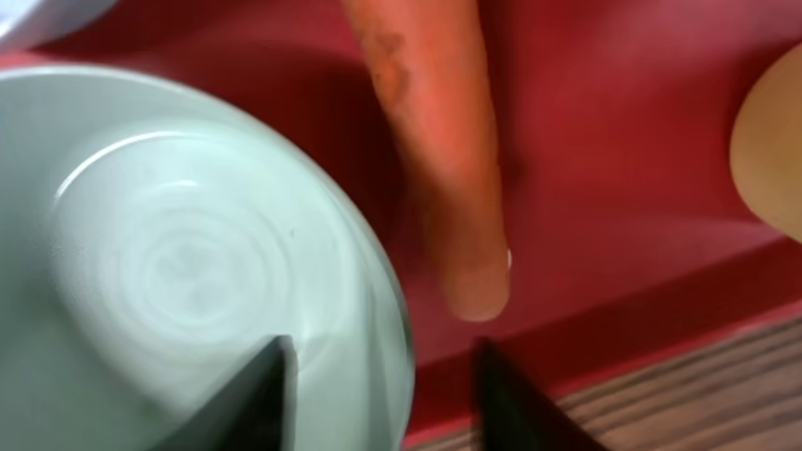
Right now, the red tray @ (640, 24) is 11.0 cm from the gripper tips.
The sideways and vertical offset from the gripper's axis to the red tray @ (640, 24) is 6.9 cm to the right and 5.9 cm up.
